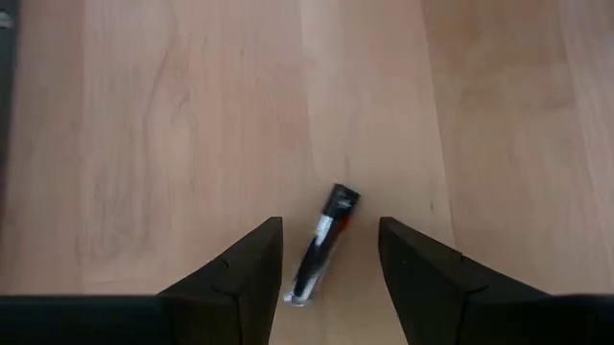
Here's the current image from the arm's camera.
Estimate the real-world distance between the point at column 290, row 115 and the point at column 541, row 166. Measure in centimeters. A rough figure will do. Don't use digits.
Answer:
nine centimetres
Which is farther away in this picture, the point at column 174, row 18 or the point at column 263, row 283?
Answer:
the point at column 174, row 18
Give the depth of the point at column 88, row 205 relative to the camera. Measure in centimeters. A rough figure will do. Don't use digits.
Answer:
twelve centimetres
Checking: how far is the point at column 88, row 205 from the point at column 542, row 52 in centimeters? A rough figure will do. Don't use digits.
Answer:
eighteen centimetres
Tell me how far it is between the point at column 263, row 283 and the point at column 174, row 18. Measure in centimeters. A rough figure will do. Don't use digits.
Answer:
eleven centimetres
For this image, determine the depth of the point at column 541, row 166. Measure in centimeters. A rough figure will do. Don't use digits.
Answer:
ten centimetres
What's the depth of the point at column 290, row 115 in this frame in centimeters? A rough figure will do. Don't use digits.
Answer:
eleven centimetres
Camera distance of the point at column 542, row 52 in centimeters? A rough figure will do. Don't use digits.
Answer:
eleven centimetres
